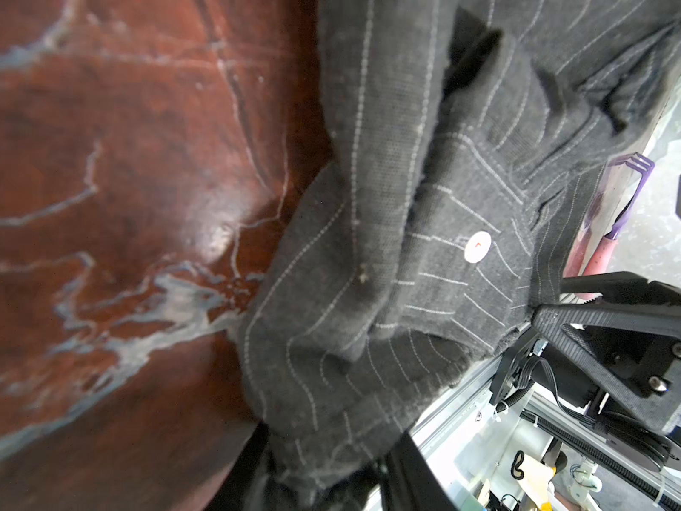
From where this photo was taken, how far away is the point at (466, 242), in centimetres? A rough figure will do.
Approx. 9cm
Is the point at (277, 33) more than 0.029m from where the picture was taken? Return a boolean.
True
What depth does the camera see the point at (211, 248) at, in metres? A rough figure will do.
Approx. 0.06m
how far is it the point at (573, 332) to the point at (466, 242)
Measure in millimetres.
Approx. 156mm
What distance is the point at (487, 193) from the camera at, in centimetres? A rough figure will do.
Approx. 8cm
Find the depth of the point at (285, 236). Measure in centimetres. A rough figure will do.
Approx. 6cm
